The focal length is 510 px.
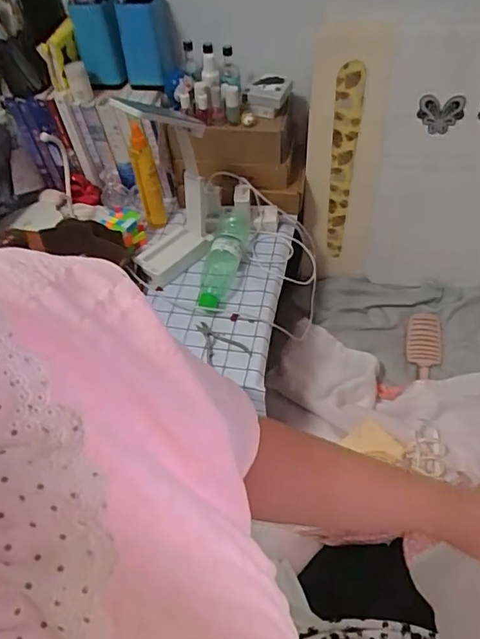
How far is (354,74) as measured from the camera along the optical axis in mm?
927

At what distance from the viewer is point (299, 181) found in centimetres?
100.4

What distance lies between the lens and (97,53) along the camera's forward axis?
92.7 centimetres

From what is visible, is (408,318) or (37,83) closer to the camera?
(37,83)

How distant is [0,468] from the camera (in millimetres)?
175

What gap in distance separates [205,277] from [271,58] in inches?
16.17

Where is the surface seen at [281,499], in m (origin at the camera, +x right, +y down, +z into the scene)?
(0.033, 0.143, 0.406)

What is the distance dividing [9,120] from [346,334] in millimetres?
821

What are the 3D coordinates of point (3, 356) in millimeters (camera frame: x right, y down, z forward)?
(-89, 14, 193)

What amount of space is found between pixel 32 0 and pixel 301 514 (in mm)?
890

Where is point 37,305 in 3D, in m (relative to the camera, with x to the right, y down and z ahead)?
(-0.086, -0.006, 0.218)

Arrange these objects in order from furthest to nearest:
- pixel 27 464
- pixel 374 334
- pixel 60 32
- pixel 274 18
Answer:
pixel 374 334, pixel 60 32, pixel 274 18, pixel 27 464

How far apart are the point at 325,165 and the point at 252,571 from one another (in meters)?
1.196

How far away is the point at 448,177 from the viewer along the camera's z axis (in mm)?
1059

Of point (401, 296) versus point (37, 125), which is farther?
point (401, 296)

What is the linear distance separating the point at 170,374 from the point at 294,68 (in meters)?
0.830

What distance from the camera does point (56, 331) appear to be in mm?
222

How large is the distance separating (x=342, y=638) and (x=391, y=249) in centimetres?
92.1

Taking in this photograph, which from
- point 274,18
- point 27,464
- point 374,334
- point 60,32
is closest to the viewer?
point 27,464

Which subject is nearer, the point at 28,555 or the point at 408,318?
the point at 28,555

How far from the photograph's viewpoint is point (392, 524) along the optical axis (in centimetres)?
40.0

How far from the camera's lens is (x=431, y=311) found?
1113mm

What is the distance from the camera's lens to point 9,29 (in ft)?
2.813
